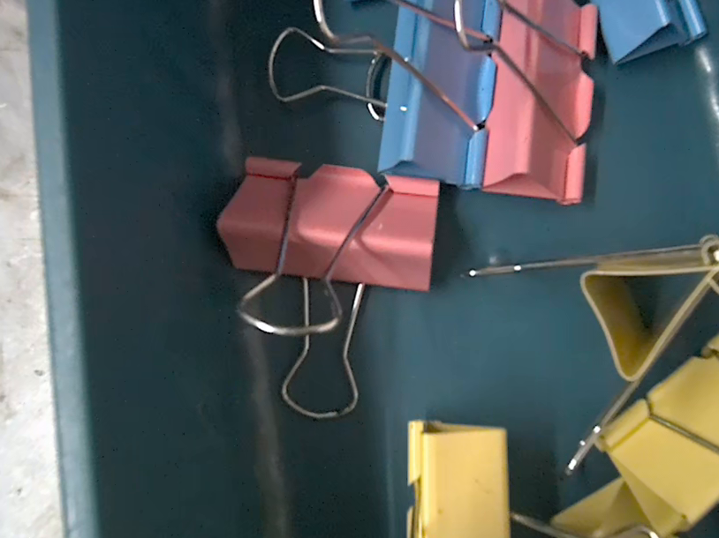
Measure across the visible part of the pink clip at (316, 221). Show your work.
Real size ≈ 5.1 cm
Opposite edges: (223, 210), (433, 236)
Size in pixels = sqrt((433 - 223)^2 + (236 - 210)^2) = 212 px
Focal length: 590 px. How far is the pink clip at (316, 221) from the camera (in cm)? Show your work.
Distance from the camera = focal length * real size / size in pixels = 590 * 5.1 / 212 = 14.2 cm
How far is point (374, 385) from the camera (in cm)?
15.3
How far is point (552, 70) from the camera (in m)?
0.149
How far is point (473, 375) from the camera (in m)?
0.154
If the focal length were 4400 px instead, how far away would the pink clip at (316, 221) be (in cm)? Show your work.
Distance from the camera = focal length * real size / size in pixels = 4400 * 5.1 / 212 = 105.8 cm
